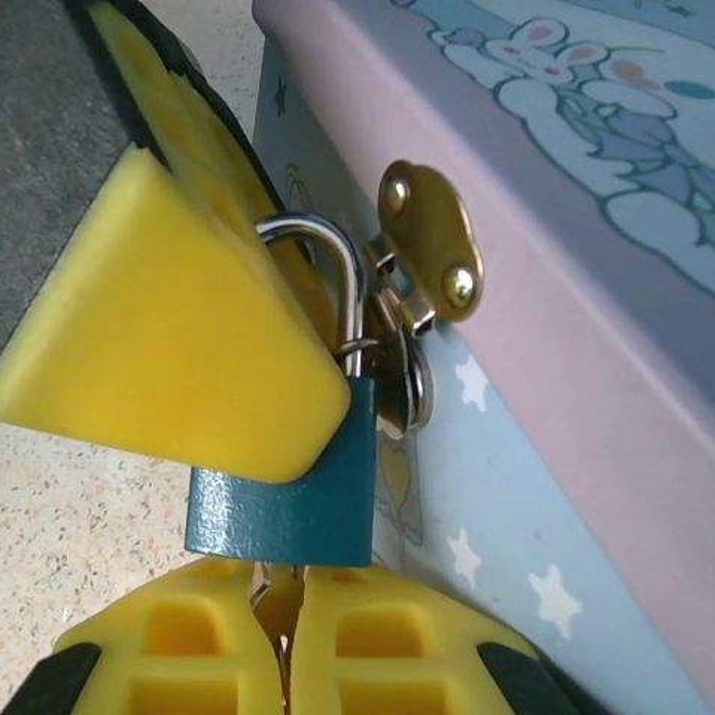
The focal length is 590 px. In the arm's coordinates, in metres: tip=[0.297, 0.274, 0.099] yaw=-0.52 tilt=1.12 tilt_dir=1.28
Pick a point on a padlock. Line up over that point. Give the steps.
Padlock: pixel (310, 520)
Where the gripper would land: (286, 580)
Gap right in the image: about 0.013 m
Gap up in the image: about 0.002 m
Image right, in the arm's axes = (cos(yaw), sin(yaw)) = (cos(-0.52), sin(-0.52)) = (0.868, -0.497)
Image up, in the arm's axes = (-sin(yaw), cos(yaw)) = (0.497, 0.868)
Move = gap right * image right + gap up * image up = 0.013 * (0.868, -0.497) + 0.002 * (0.497, 0.868) = (0.012, -0.005) m
Target = tip + move = (0.297, 0.274) + (0.012, -0.005) = (0.309, 0.269) m
Distance to move = sqrt(0.012^2 + (-0.005)^2) = 0.013 m
Lined up already (within 0.02 m)? 0.013 < 0.02, so yes
